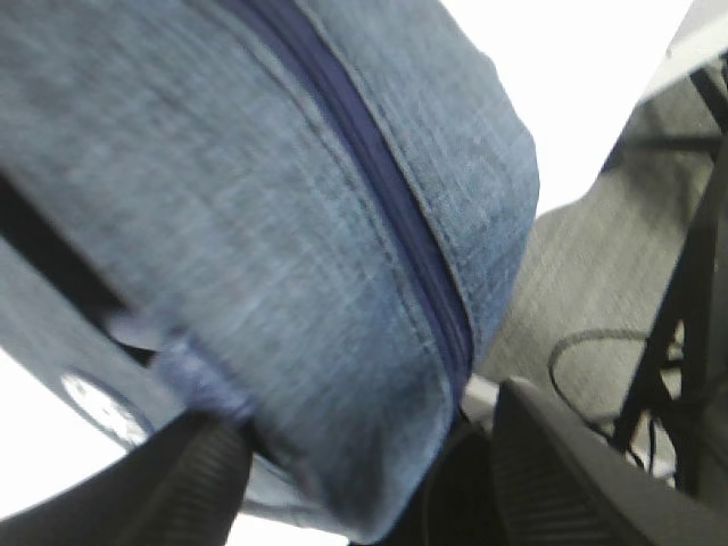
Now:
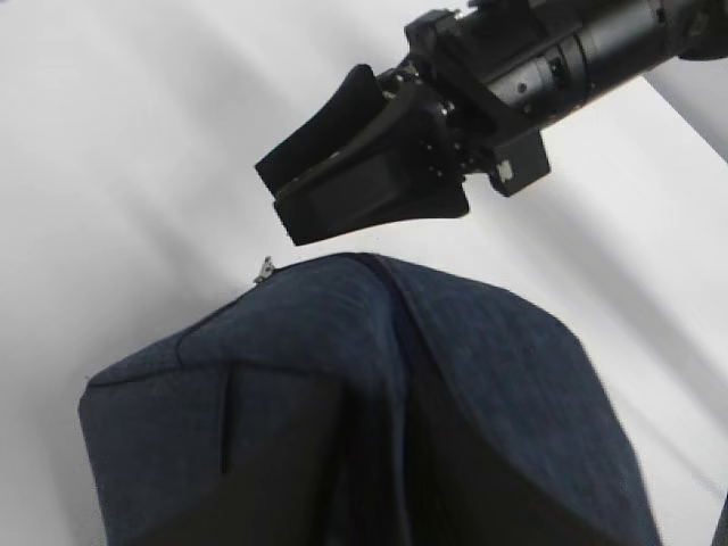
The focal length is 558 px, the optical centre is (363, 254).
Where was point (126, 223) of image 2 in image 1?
out of view
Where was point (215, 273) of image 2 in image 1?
out of view
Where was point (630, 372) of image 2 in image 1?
[528, 17]
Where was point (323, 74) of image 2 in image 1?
out of view
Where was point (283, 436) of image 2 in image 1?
on the gripper
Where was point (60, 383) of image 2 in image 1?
out of view
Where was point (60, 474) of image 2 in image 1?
out of view
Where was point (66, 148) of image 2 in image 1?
out of view
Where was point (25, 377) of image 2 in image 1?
out of view
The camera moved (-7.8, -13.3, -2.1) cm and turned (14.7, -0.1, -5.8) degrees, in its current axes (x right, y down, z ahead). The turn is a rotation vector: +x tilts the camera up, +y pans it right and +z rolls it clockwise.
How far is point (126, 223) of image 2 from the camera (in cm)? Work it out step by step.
In image 1: out of view, so can't triangulate
Estimated depth ≈ 31.8 cm
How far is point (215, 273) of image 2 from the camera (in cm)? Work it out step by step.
In image 1: out of view, so can't triangulate
Estimated depth ≈ 32.6 cm
